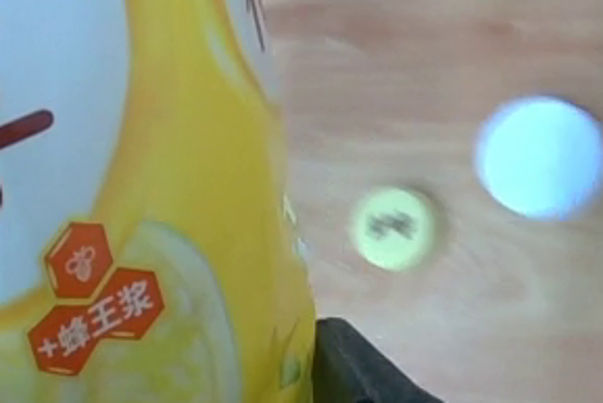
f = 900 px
**Sweeping across the picture rightward, which of the yellow cap near (393, 228) or the white cap near (541, 157) gets touched first?
A: the white cap B: the yellow cap**
B: the yellow cap

**Suppose the yellow cap near (393, 228) got nudged directly away from the slim yellow bottle near (15, 138). Would it move to the left or right in the image?
A: right B: left**
A: right

**In the camera view, does sliding the white cap near (541, 157) away from the slim yellow bottle near (15, 138) mean moving it left or right?
A: right B: left**
A: right

**Subtracting the camera distance of the slim yellow bottle near (15, 138) from that of the white cap near (541, 157), is the result positive or negative?
A: negative B: positive**
B: positive

